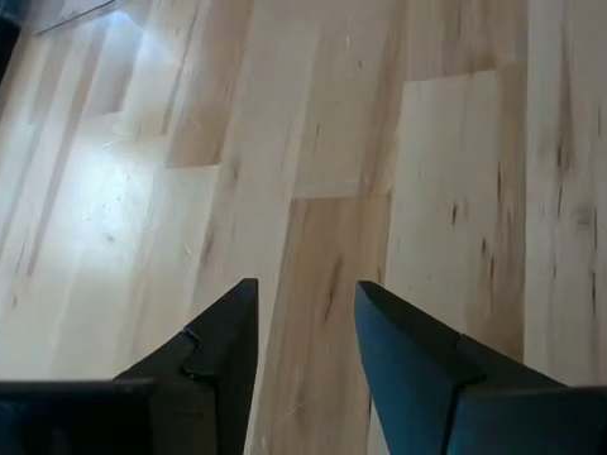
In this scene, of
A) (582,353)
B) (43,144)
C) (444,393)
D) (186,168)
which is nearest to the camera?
(444,393)

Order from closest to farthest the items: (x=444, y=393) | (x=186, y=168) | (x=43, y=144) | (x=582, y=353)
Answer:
(x=444, y=393) < (x=582, y=353) < (x=186, y=168) < (x=43, y=144)

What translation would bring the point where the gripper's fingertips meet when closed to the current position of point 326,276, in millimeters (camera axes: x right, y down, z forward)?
(6, 0, 57)

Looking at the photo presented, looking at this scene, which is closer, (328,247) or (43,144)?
(328,247)

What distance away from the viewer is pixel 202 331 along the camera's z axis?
0.238 ft

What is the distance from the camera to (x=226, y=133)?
0.707 feet

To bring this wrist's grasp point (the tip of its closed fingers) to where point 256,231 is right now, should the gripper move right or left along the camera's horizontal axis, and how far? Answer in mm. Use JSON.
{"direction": "left", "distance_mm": 25}

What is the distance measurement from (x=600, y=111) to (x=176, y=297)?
185 millimetres

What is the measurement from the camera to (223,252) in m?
0.193

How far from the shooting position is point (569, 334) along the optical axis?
128 mm

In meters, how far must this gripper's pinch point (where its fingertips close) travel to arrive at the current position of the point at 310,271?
0.061

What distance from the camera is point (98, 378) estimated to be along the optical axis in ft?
0.675

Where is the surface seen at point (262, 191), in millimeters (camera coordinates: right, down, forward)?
(-20, -17, 194)

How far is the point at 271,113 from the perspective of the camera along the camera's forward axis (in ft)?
0.676

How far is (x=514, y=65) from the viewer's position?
0.525 ft

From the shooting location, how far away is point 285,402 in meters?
0.158

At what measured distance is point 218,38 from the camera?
242mm

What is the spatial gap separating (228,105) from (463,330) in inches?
6.32

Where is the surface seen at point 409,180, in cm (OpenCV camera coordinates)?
(4.1, -1.9, 16.4)

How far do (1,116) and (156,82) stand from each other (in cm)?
19.3

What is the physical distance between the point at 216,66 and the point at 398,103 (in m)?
0.116

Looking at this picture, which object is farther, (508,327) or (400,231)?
(400,231)

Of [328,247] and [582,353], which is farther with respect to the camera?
[328,247]

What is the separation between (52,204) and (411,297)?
0.246 m

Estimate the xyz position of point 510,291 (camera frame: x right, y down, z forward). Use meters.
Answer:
(0.067, 0.021, 0.137)

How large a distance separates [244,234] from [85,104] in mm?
188

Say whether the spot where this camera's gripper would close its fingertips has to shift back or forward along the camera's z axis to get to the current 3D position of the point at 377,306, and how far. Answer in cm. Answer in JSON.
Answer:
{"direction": "back", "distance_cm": 2.0}
